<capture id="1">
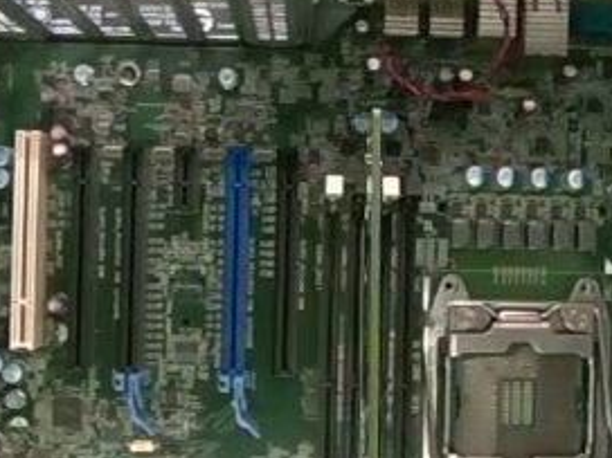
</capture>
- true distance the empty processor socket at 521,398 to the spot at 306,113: 14.5 cm
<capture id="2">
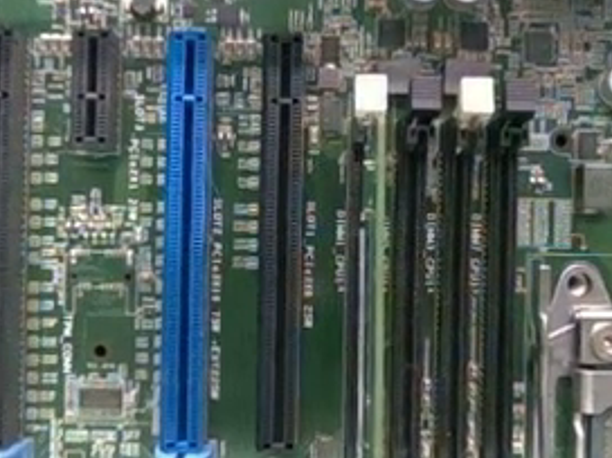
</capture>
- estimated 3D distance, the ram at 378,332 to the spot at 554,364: 4.0 cm
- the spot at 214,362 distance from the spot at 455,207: 6.4 cm
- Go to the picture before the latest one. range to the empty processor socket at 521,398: 35.8 cm
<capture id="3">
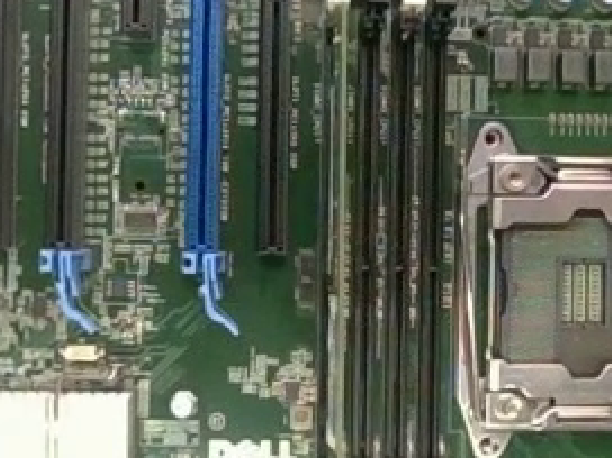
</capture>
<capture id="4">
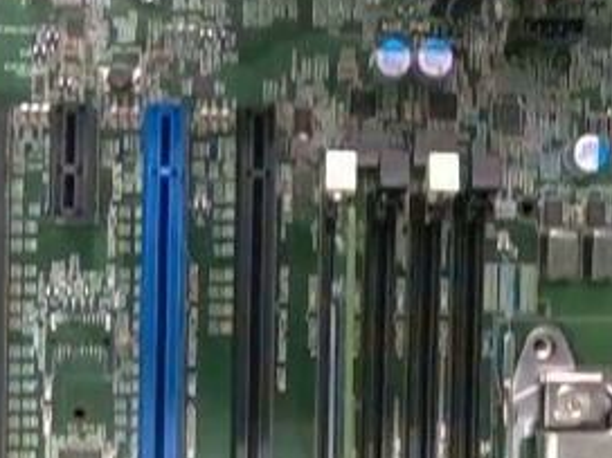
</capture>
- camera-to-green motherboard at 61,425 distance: 20.6 cm
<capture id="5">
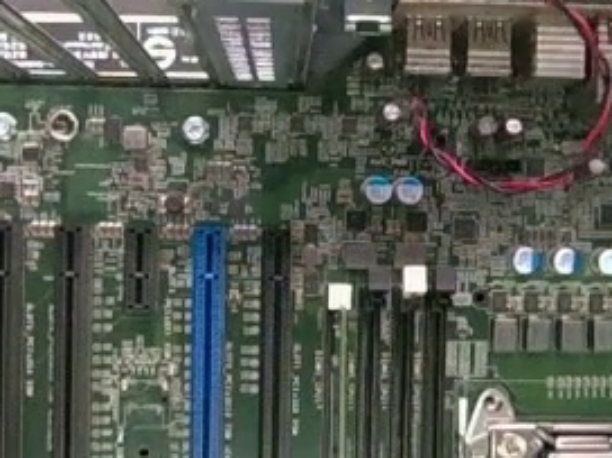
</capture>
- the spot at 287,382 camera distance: 27.4 cm
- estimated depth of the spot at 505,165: 27.0 cm
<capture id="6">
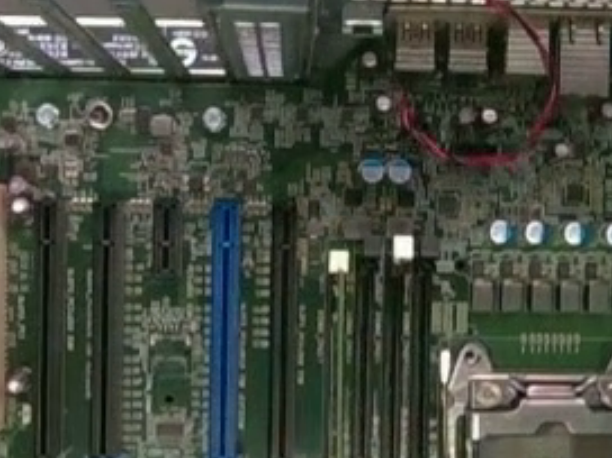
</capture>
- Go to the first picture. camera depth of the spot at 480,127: 36.2 cm
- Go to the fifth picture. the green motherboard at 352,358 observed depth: 27.5 cm
